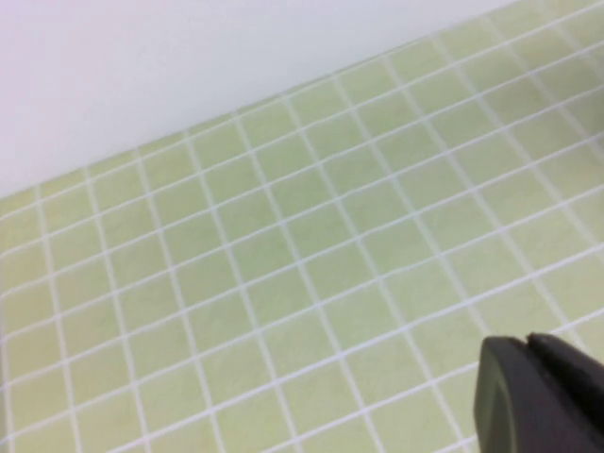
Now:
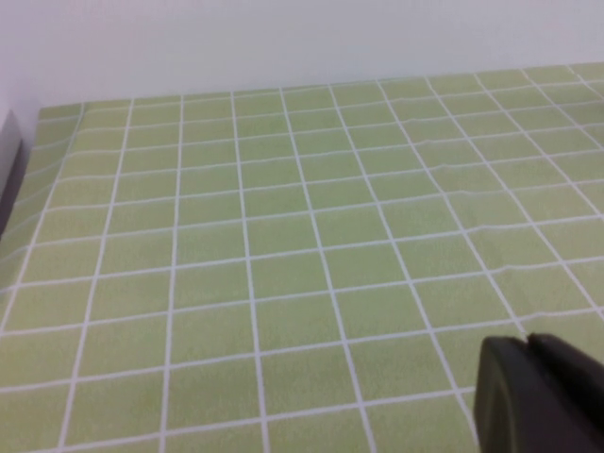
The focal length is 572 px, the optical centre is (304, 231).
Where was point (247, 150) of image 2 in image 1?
[174, 247]
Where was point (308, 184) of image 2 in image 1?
[244, 288]
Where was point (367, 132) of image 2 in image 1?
[288, 188]
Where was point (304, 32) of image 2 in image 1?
[190, 76]
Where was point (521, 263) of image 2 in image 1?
[459, 363]
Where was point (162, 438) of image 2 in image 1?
out of view
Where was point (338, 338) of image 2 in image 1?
out of view
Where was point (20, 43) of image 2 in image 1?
out of view
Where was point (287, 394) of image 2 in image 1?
out of view
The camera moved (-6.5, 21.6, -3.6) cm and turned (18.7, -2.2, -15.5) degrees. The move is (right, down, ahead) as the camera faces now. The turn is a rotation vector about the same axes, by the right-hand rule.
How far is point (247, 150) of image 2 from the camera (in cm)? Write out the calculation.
Same point in image 1: (174, 247)
Lens distortion: small
Without the rotation = (174, 247) rotated by (-18.7, 2.2, 15.5) degrees = (165, 404)
Parallax in y = 404 − 150 = 254 px
Pixels from centre = 404 − 231 = 173 px
Depth = (focal length × move down − pixels from centre × move ahead) / parallax = (572 × 21.6 − 173 × (-3.6)) / 254 = (12355.2 − (-622.8)) / 254 = 12978 / 254 = 51.1 cm
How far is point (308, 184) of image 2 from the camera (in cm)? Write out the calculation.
Same point in image 1: (244, 288)
Lens distortion: small
Without the rotation = (244, 288) rotated by (-18.7, 2.2, 15.5) degrees = (221, 470)
Parallax in y = 470 − 184 = 286 px
Pixels from centre = 470 − 231 = 239 px
Depth = (focal length × move down − pixels from centre × move ahead) / parallax = (572 × 21.6 − 239 × (-3.6)) / 286 = (12355.2 − (-860.4)) / 286 = 13215.6 / 286 = 46.2 cm
